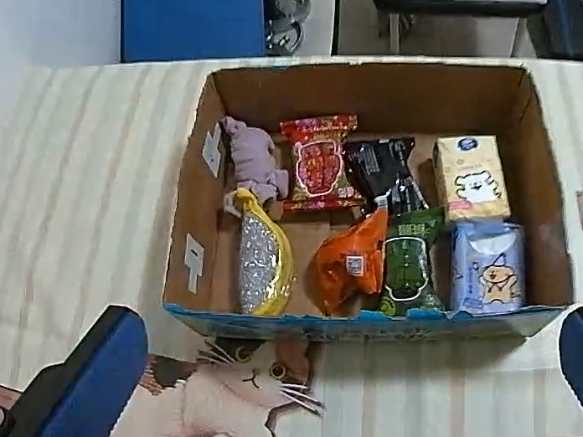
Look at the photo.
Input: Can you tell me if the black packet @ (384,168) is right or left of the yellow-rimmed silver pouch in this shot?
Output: right
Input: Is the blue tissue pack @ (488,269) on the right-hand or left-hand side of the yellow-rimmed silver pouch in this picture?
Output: right
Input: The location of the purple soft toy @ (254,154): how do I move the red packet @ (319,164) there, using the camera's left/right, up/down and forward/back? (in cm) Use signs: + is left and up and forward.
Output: [6.9, 1.0, 0.2]
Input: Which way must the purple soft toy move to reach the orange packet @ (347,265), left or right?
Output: right
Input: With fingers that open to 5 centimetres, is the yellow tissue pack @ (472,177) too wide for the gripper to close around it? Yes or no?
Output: Yes
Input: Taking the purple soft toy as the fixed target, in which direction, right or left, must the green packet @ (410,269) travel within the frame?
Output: left
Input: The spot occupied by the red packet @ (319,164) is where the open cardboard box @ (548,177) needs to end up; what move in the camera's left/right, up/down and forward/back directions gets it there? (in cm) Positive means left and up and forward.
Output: [21.4, 1.2, 8.2]
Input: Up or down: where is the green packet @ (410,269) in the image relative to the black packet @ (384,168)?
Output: down
